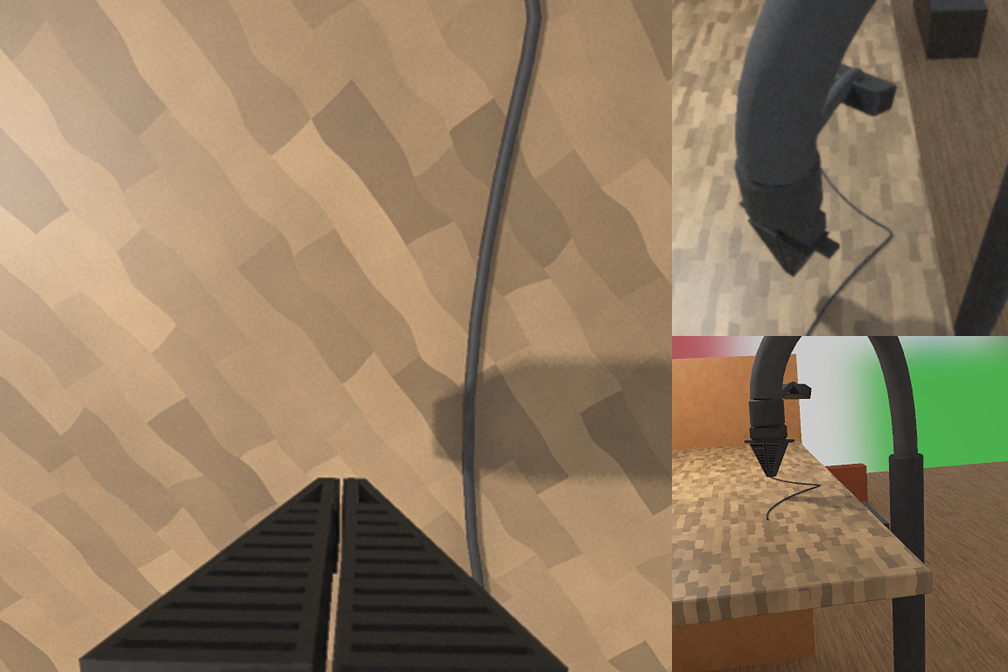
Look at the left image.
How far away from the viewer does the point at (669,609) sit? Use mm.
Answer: 233
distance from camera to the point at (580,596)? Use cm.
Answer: 23.2
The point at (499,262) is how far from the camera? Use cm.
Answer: 19.3
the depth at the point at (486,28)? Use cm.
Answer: 17.2
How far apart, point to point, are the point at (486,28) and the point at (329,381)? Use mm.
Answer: 103
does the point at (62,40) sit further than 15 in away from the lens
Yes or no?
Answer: no
